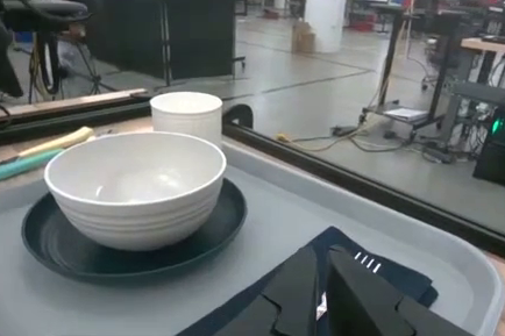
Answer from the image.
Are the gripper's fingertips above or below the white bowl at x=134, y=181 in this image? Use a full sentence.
The gripper's fingertips appear below the white bowl at x=134, y=181 in the image.

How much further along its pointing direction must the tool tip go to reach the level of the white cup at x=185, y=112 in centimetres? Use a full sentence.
Along the tool axis, the white cup at x=185, y=112 sits beyond the tool tip by 34.8 cm.

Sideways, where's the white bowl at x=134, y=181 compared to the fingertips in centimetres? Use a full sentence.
The left-right offset of the white bowl at x=134, y=181 with respect to the end effector is 16.3 cm left.

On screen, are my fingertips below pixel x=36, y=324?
No.

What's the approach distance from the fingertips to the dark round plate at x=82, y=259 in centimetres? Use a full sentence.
The forward offset of the dark round plate at x=82, y=259 from the gripper's fingertips along the gripper's pointing direction is 18.3 cm.

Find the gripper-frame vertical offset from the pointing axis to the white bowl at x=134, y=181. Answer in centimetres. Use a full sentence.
For the arm to point straight at the white bowl at x=134, y=181, its up/down shift in the gripper's own frame is 6.6 cm down.

